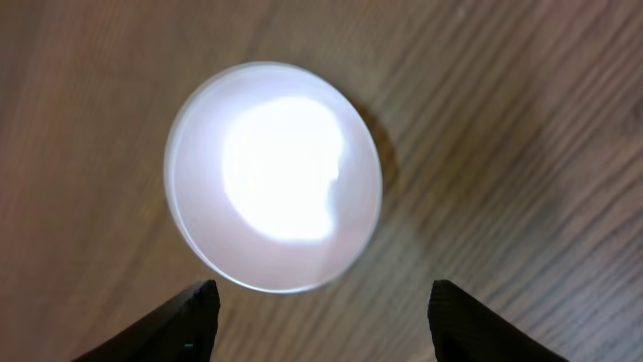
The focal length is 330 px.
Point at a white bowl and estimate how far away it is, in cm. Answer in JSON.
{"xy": [273, 171], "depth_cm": 21.7}
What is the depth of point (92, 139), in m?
0.254
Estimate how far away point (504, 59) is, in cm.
17.8
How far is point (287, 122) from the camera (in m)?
0.208
